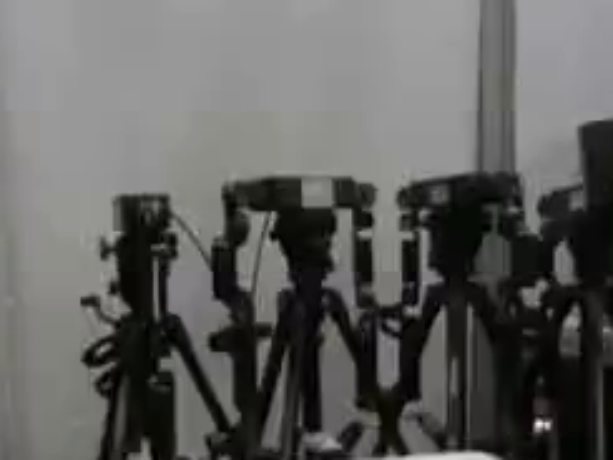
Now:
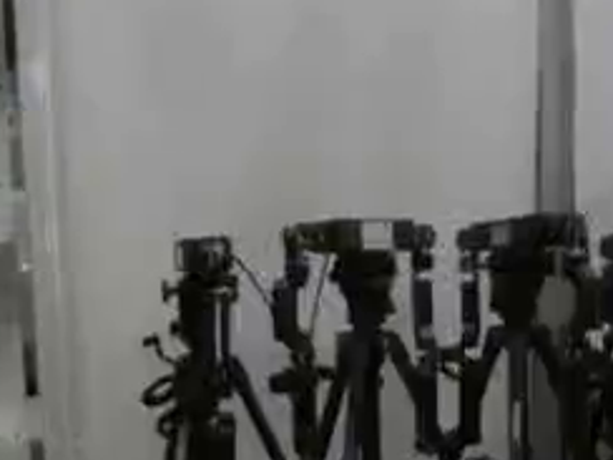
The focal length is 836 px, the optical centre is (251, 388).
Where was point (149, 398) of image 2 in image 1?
[90, 358]
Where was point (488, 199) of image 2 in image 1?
[428, 158]
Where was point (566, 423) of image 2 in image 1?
[502, 379]
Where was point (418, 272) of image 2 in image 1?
[358, 230]
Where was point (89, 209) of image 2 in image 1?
[26, 166]
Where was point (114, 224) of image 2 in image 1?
[53, 181]
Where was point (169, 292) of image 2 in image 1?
[107, 251]
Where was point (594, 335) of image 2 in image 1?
[528, 293]
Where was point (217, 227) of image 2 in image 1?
[155, 185]
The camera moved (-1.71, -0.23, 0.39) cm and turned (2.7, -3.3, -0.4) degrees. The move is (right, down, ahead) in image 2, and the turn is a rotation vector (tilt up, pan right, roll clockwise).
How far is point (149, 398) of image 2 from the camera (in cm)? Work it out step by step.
In image 1: (90, 358)
Lens distortion: small
Without the rotation = (90, 358) rotated by (-2.7, 3.3, 0.4) degrees = (140, 397)
Disparity in x = 140 − 149 = -9 px, too small to triangulate
Depth ≈ 139.2 cm
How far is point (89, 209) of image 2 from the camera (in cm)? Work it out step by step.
In image 1: (26, 166)
Lens distortion: small
Without the rotation = (26, 166) rotated by (-2.7, 3.3, 0.4) degrees = (80, 209)
Disparity in x = 80 − 89 = -9 px, too small to triangulate
Depth ≈ 162.5 cm
